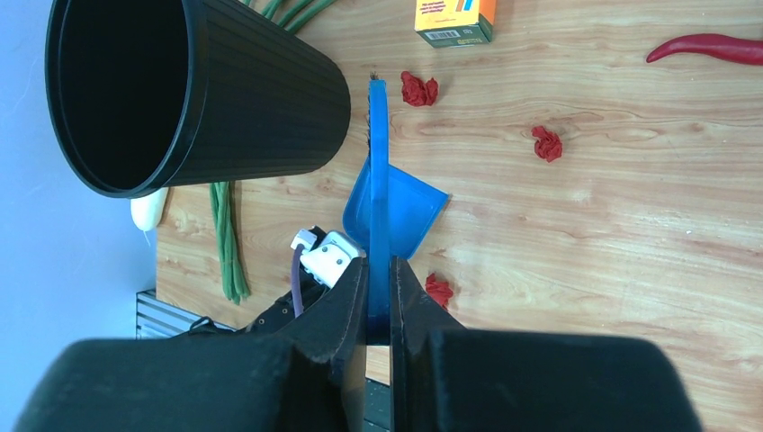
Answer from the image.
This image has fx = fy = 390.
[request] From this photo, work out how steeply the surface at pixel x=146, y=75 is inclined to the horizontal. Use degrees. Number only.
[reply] 85
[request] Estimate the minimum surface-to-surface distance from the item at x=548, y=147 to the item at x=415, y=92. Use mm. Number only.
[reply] 118
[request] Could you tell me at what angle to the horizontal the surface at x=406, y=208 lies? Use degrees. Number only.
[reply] 3
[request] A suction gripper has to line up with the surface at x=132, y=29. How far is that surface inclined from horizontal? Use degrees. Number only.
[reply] 82
